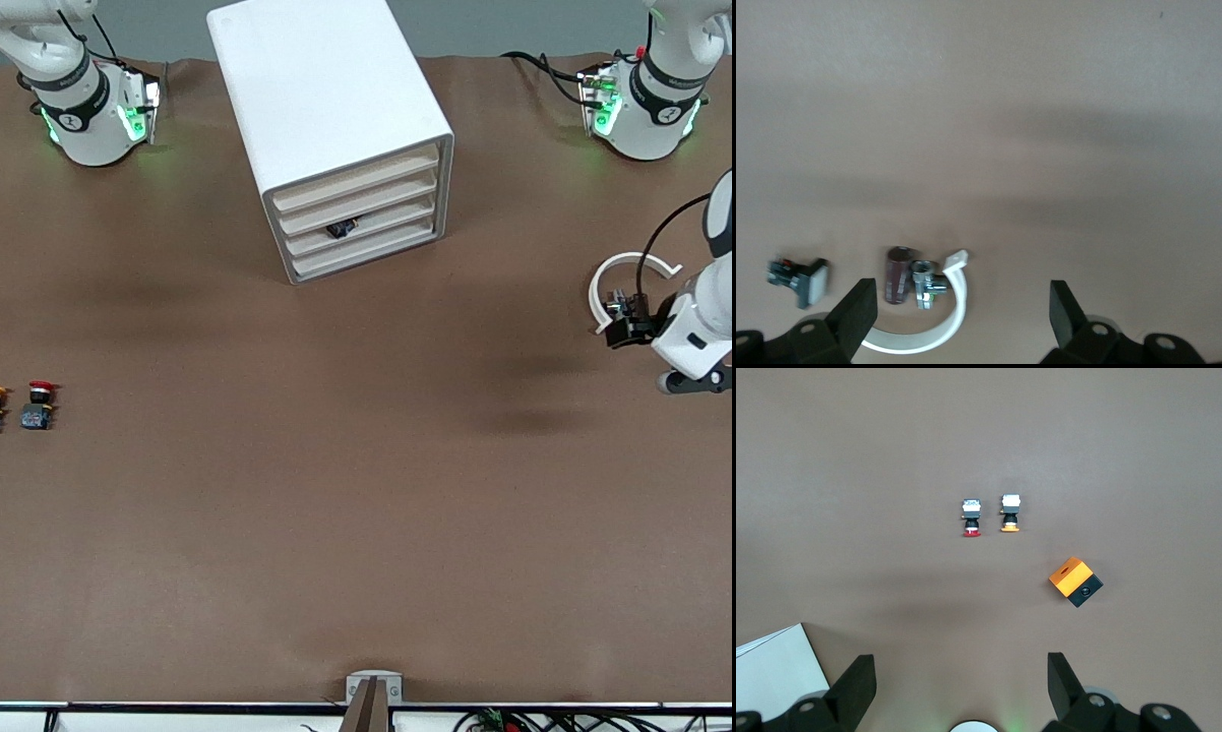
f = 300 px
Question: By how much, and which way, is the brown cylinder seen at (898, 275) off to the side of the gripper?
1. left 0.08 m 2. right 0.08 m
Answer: 1

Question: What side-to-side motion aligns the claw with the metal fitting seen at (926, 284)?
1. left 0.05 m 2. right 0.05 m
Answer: 1

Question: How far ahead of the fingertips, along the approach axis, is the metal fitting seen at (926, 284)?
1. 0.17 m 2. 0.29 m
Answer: 1

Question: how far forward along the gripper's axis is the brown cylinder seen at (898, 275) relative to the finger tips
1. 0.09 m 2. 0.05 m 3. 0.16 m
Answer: 3

